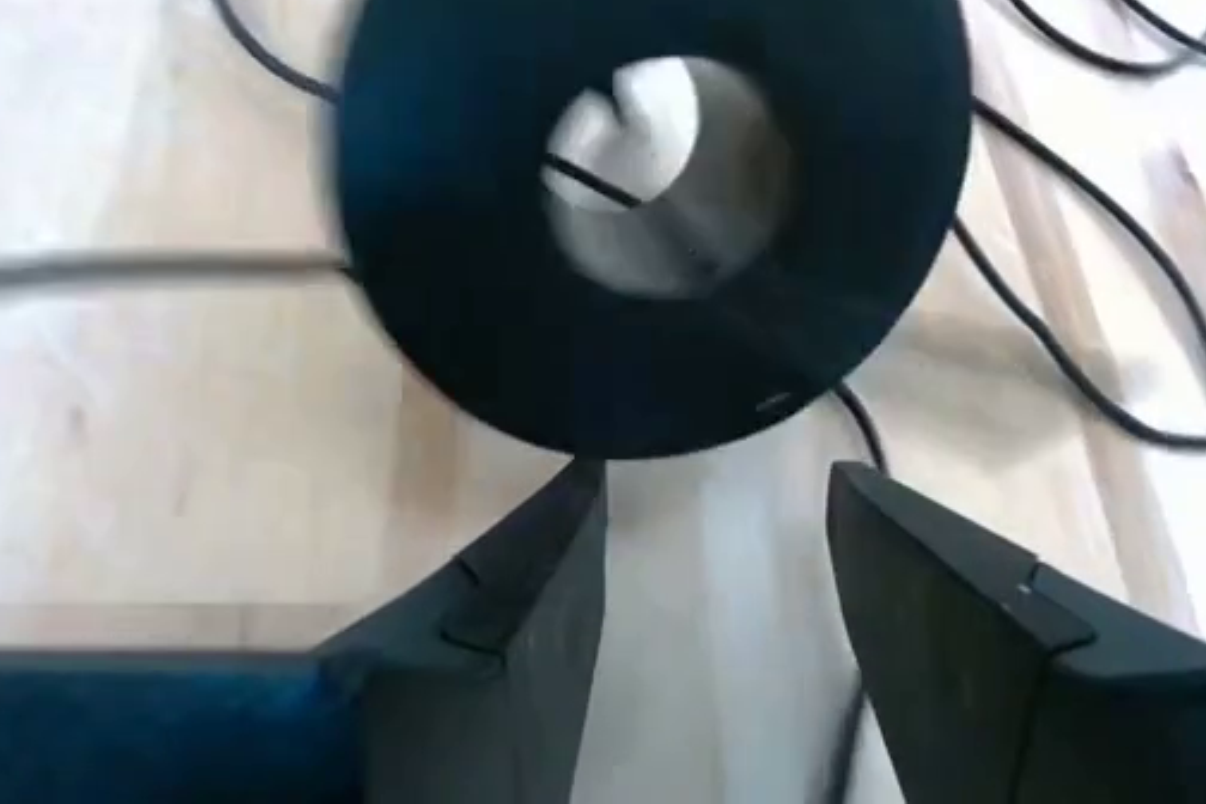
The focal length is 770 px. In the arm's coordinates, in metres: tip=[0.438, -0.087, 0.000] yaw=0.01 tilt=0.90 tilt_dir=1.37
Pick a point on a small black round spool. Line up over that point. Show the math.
Small black round spool: at (599, 372)
Where the gripper would land: (712, 507)
Error right in the image ≈ -0.022 m
Error up in the image ≈ 0.006 m
Image right, in the arm's axes = (cos(yaw), sin(yaw)) = (cos(0.01), sin(0.01)) = (1.000, 0.010)
Image up, in the arm's axes = (-sin(yaw), cos(yaw)) = (-0.010, 1.000)
Move = error right × image right + error up × image up = -0.022 × (1.000, 0.010) + 0.006 × (-0.010, 1.000) = (-0.022, 0.006) m
Goal = tip + move = (0.438, -0.087) + (-0.022, 0.006) = (0.416, -0.081) m
Distance to move = √((-0.022)² + 0.006²) = 0.023 m
Lined up before the move (within 0.02 m)? 0.023 ≥ 0.02, so no
